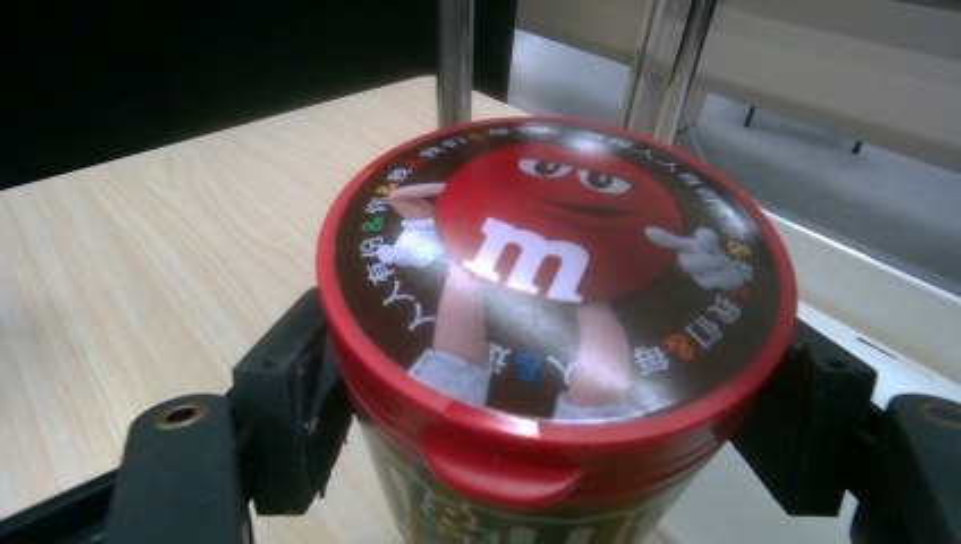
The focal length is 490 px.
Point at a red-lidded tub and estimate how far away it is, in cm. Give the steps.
Location: (558, 293)
Edge pixels: (332, 330), (789, 330)
Size in the image = 789 - 332 = 457 px
Real size ≈ 5.7 cm
Depth = focal length · real size / size in the image = 490 · 5.7 / 457 = 6.1 cm
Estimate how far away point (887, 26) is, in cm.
134.8
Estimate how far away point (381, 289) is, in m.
0.063
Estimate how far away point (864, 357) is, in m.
0.262
